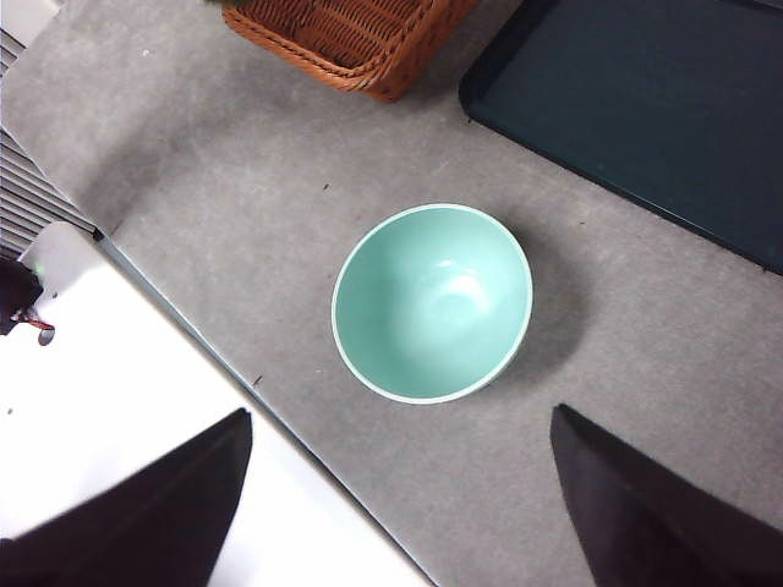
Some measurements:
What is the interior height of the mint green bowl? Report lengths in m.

0.050

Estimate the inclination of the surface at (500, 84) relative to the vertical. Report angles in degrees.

89

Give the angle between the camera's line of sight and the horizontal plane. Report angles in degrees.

62

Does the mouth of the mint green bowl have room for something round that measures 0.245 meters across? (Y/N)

N

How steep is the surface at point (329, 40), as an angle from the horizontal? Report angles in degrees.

1

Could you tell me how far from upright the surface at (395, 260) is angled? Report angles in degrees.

24

